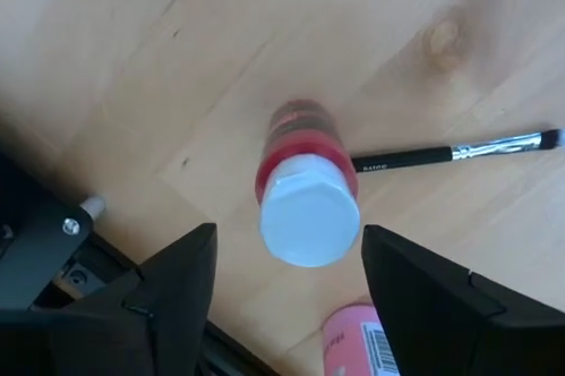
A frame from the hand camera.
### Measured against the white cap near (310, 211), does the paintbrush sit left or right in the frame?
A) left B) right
B)

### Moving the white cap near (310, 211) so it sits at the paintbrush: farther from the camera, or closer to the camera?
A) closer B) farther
B)

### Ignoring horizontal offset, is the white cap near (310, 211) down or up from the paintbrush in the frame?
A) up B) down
B)

